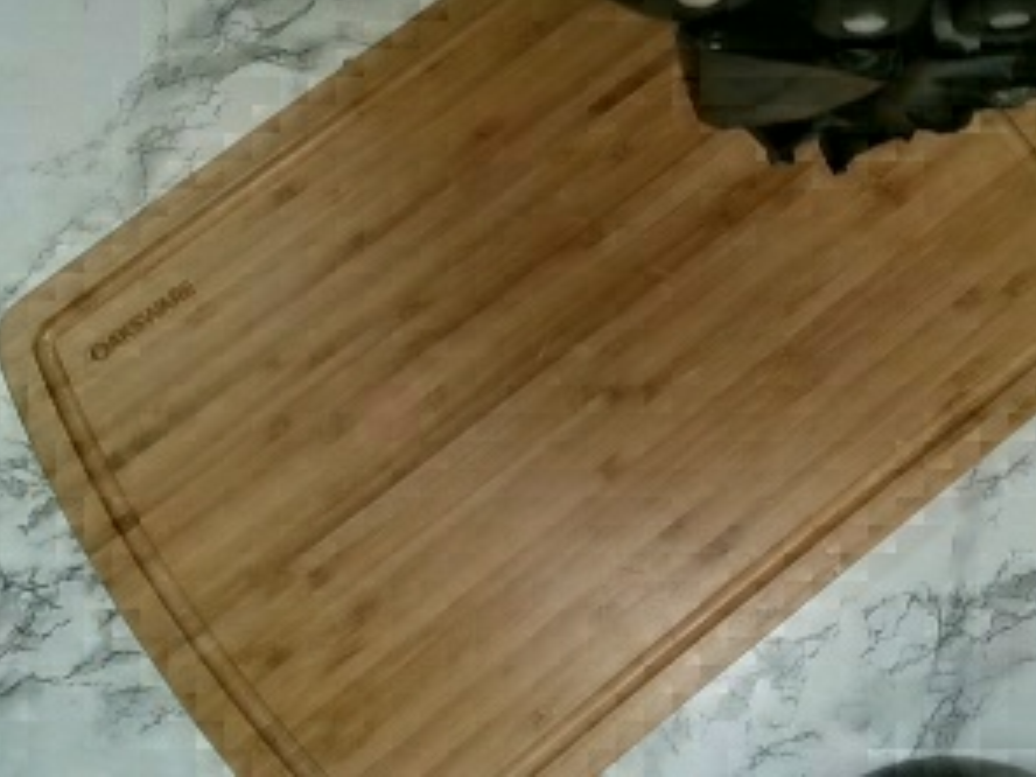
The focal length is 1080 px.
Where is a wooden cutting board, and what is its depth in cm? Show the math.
Position in the image: (561, 372)
Edge pixels: (362, 55), (775, 625)
Span in the image = sqrt((775 - 362)^2 + (625 - 55)^2) = 704 px
Physical span ≈ 29.5 cm
Depth = focal length * physical span / span in the image = 1080 * 29.5 / 704 = 45.3 cm
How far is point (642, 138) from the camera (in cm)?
45.6
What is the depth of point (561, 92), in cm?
46.2
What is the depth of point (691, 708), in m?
0.42
